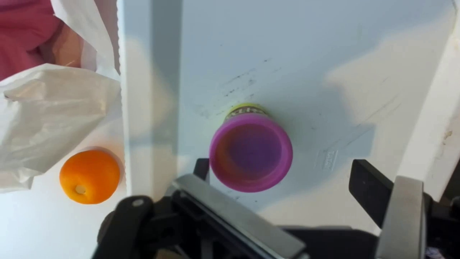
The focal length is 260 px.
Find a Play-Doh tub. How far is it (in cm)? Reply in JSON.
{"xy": [250, 153], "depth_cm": 16.6}
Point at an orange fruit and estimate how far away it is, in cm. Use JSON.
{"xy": [90, 176], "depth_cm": 35.2}
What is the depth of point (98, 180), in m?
0.357
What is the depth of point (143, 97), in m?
0.197
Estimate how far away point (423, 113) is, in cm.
20.3
